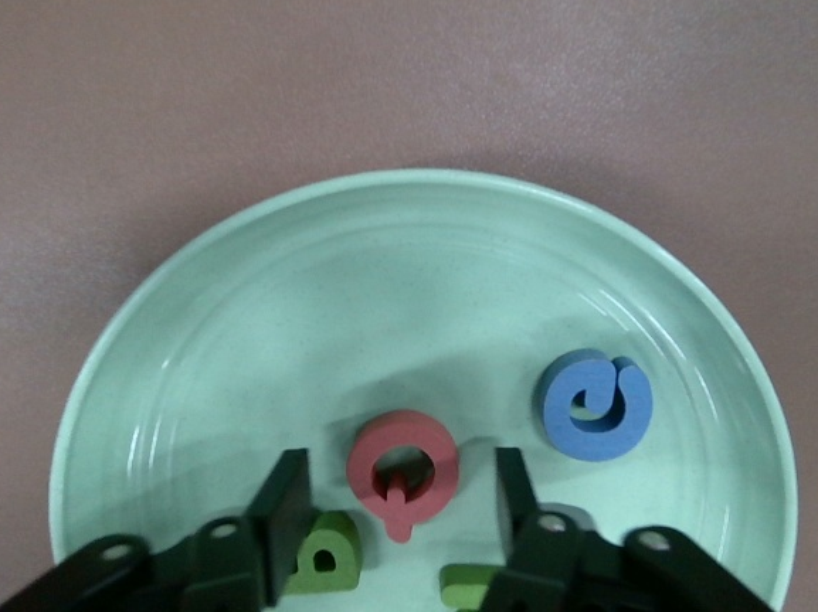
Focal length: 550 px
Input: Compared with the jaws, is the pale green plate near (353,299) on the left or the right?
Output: left
